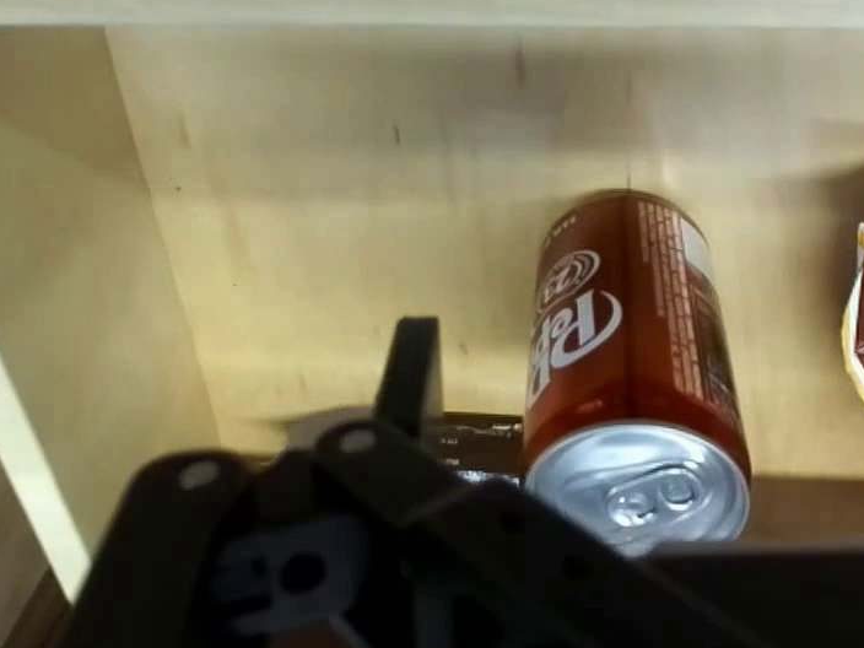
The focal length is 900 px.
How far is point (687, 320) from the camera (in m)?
0.236
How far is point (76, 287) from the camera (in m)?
0.260
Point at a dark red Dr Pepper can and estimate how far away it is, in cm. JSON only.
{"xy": [627, 344], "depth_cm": 22.4}
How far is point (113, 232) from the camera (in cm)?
28.0
